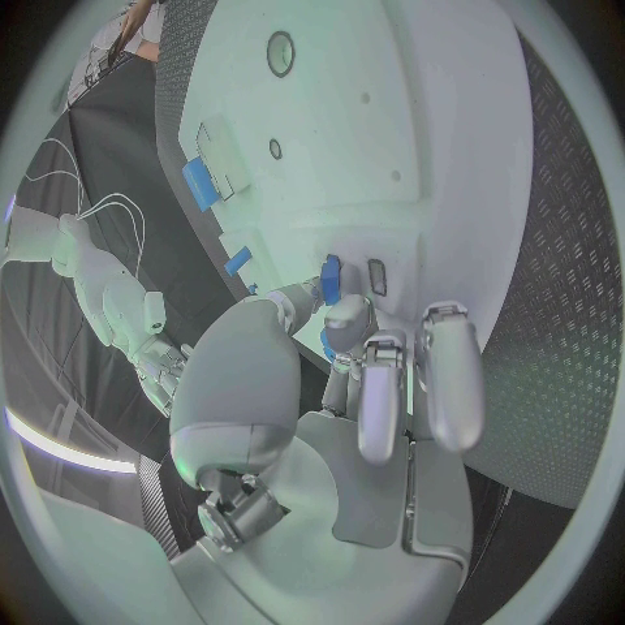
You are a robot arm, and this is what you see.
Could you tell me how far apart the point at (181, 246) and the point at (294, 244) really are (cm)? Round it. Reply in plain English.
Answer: The point at (294, 244) lies at a distance from the point at (181, 246) of about 94 cm.
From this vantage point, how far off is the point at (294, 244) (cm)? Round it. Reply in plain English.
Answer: The point at (294, 244) sits 16 cm from the camera.
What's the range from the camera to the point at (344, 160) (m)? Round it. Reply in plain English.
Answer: From where the picture was taken, the point at (344, 160) is about 0.08 m away.
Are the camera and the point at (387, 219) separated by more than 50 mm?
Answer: yes
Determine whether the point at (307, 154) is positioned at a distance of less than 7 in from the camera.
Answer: yes
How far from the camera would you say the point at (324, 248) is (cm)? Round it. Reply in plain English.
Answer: In camera coordinates, the point at (324, 248) has a depth of 13 cm.
